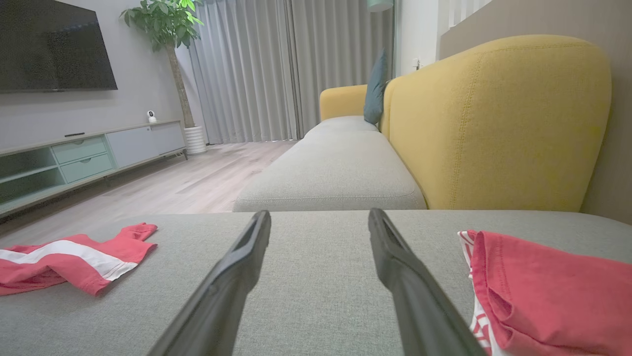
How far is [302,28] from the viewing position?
331.7cm

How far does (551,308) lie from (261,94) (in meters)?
4.03

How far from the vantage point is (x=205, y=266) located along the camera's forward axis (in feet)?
1.10

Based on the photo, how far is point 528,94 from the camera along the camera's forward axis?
45.0 centimetres

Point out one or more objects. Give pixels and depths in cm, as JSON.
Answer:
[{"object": "TV stand", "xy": [74, 157], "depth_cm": 183.1}, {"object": "potted plant", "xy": [172, 29], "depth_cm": 287.3}]

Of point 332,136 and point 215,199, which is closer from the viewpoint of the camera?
point 332,136

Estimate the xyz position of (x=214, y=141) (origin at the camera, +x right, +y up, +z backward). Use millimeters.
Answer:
(-1721, 953, -4088)

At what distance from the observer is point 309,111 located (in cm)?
371.8

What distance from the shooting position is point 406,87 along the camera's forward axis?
101.7 cm

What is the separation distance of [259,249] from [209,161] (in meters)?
3.06

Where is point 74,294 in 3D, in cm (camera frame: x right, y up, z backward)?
(-32.3, -12.9, -31.1)

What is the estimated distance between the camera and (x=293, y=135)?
3852mm

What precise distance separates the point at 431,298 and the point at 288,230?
358 millimetres

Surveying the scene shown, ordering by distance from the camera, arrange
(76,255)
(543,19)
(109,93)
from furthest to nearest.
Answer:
(109,93) → (543,19) → (76,255)

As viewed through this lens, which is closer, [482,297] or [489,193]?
[482,297]

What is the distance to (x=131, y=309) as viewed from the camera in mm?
277

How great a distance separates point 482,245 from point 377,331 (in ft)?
0.47

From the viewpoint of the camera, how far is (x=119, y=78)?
2.52 metres
